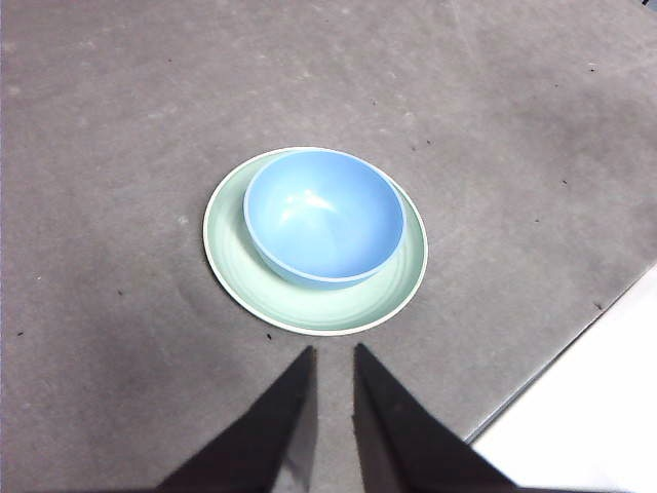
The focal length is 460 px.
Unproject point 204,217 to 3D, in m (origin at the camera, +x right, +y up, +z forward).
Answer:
(-0.115, 0.026, 0.407)

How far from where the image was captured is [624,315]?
1.492 feet

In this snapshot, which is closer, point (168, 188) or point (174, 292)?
point (174, 292)

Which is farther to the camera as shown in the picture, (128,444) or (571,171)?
(571,171)

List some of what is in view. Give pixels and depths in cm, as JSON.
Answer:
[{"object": "blue bowl", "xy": [323, 214], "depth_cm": 44.8}]

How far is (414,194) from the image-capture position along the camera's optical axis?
1.605 feet

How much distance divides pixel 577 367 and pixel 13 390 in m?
0.446

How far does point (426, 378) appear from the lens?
15.15 inches

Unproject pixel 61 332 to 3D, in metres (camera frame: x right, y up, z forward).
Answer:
(-0.206, -0.064, 0.351)

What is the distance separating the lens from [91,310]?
1.193 ft

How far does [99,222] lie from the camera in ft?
1.333

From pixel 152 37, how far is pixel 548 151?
49.0 centimetres

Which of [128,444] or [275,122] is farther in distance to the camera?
[275,122]

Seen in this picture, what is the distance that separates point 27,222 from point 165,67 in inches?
9.22

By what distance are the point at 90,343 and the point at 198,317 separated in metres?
0.078

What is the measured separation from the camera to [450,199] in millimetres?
494

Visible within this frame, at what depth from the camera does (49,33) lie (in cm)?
52.1

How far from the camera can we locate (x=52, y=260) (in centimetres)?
38.0
